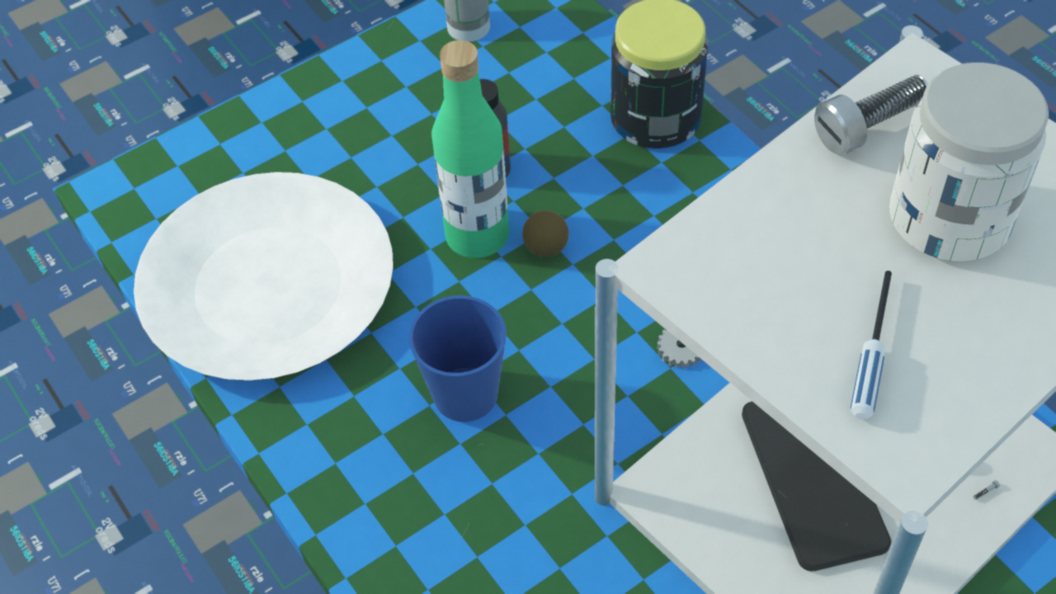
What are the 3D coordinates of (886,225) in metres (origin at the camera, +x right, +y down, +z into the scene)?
(0.232, -0.046, 0.927)

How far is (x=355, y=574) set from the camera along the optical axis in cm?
113.6

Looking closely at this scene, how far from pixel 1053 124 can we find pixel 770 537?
38.1cm

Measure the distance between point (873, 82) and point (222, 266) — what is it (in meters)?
0.623

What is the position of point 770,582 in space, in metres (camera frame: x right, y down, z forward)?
(0.188, 0.221, 1.105)

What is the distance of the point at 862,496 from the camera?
3.729 feet

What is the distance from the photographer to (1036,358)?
2.834 feet

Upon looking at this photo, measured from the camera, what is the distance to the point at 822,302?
2.932 feet

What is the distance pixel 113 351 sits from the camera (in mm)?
2066

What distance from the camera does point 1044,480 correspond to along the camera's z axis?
1148 millimetres

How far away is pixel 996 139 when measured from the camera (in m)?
0.825

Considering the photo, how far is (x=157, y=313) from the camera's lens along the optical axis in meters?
1.270

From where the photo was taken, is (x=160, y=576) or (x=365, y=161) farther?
(x=160, y=576)

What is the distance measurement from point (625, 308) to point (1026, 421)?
351 mm

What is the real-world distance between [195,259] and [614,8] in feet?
4.258

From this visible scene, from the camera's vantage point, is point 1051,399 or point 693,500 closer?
point 693,500

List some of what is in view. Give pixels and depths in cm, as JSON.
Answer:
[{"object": "jar", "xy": [657, 73], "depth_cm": 130.1}, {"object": "phone", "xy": [814, 499], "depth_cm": 113.6}]

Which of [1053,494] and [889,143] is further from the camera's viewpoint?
[1053,494]
